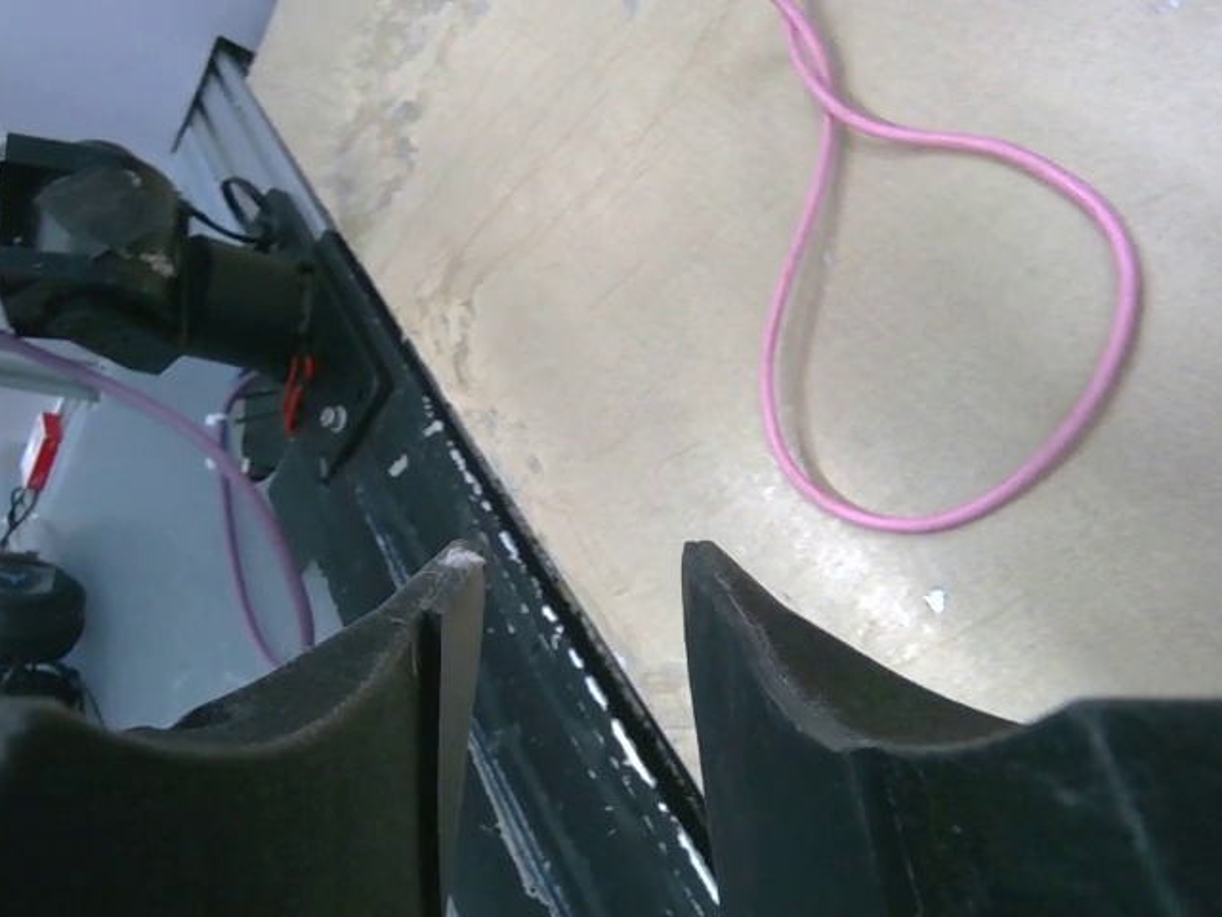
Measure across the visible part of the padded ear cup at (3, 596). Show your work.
True span ~ 8.4 cm
Endpoints: (3, 554), (3, 663)
Span in the image = 663 - 554 = 109 px
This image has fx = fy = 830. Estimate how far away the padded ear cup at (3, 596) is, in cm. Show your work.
Depth = focal length * true span / span in the image = 830 * 8.4 / 109 = 64.0 cm
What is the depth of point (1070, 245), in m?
0.20
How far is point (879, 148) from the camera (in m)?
0.24
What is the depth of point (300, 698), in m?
0.08
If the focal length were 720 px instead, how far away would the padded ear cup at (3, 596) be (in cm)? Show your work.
Depth = focal length * true span / span in the image = 720 * 8.4 / 109 = 55.5 cm
